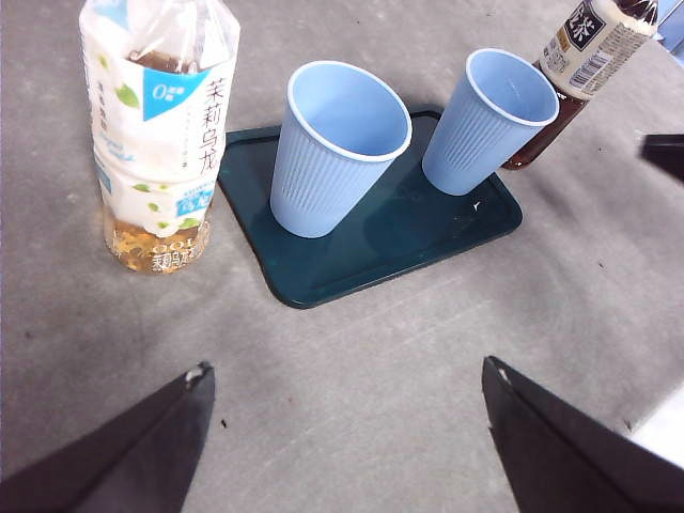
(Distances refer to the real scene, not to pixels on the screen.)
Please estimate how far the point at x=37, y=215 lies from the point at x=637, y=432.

0.479 metres.

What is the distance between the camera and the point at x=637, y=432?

0.401 metres.

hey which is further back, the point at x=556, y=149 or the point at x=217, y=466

The point at x=556, y=149.

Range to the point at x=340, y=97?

0.343 metres.

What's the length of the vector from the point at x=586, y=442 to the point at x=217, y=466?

0.248 metres.

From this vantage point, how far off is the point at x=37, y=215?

0.318 metres.

